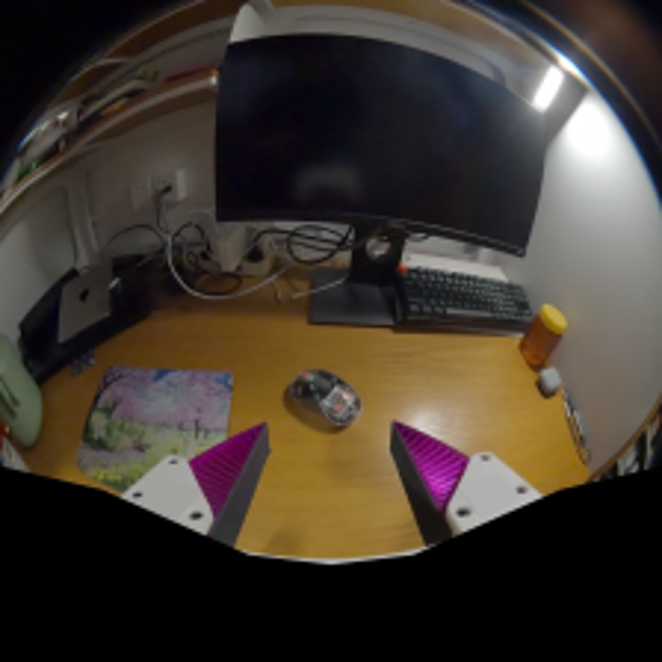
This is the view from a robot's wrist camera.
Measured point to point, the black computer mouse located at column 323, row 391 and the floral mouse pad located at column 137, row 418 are eleven inches apart.
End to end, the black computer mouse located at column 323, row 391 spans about three inches.
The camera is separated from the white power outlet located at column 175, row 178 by eighteen inches.
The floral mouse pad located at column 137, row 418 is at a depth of eleven inches.
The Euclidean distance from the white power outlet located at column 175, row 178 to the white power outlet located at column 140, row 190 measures five inches.
